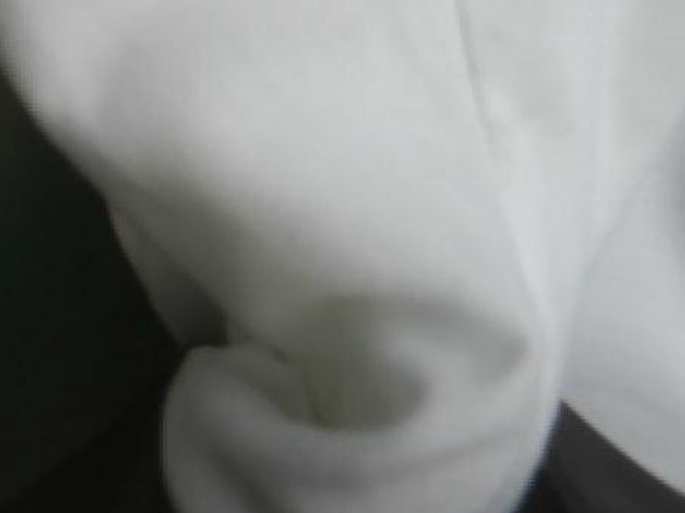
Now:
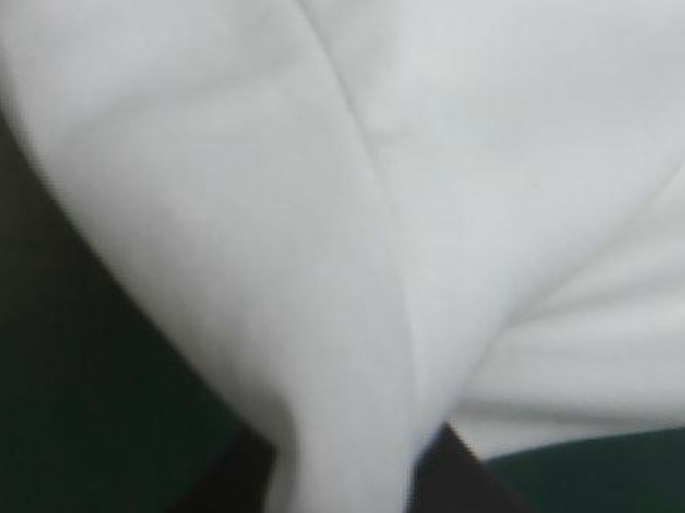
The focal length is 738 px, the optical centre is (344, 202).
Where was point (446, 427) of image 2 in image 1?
on the gripper
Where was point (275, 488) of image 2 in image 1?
on the gripper
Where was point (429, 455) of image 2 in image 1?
on the gripper
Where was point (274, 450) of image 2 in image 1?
on the gripper
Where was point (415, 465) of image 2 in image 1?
on the gripper
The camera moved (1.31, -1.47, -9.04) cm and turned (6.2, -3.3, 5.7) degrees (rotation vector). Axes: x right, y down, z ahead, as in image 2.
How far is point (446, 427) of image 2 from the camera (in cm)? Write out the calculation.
In image 1: it moves with the camera, so can't triangulate
Estimated depth ≈ 9.1 cm
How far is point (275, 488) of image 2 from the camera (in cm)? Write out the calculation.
In image 1: it moves with the camera, so can't triangulate
Estimated depth ≈ 7.6 cm
